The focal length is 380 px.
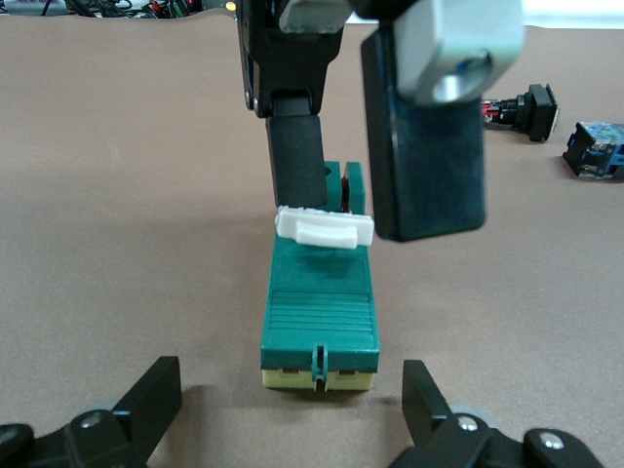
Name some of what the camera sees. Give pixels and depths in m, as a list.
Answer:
- load switch [321,312]: 0.147 m

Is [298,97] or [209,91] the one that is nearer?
[298,97]

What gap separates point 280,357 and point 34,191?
22.2 cm

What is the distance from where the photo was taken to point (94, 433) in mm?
101

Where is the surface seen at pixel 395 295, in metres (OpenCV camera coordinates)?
(0.041, 0.029, 0.193)

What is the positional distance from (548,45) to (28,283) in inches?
27.44

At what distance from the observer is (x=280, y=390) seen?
154mm

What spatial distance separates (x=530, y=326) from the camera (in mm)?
181

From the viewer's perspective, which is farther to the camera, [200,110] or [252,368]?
[200,110]

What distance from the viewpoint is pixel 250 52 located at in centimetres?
14.7

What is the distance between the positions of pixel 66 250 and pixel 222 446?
0.480 ft

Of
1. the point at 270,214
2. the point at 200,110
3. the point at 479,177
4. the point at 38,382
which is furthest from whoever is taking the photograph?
the point at 200,110

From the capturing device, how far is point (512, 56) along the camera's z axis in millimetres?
83

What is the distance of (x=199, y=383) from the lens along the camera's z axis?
15.5 centimetres

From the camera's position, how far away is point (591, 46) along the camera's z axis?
56.7 cm

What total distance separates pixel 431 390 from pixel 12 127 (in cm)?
38.1

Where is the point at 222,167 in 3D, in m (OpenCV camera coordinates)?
(-0.068, -0.053, 0.280)

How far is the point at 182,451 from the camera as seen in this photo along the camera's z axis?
13.5 cm
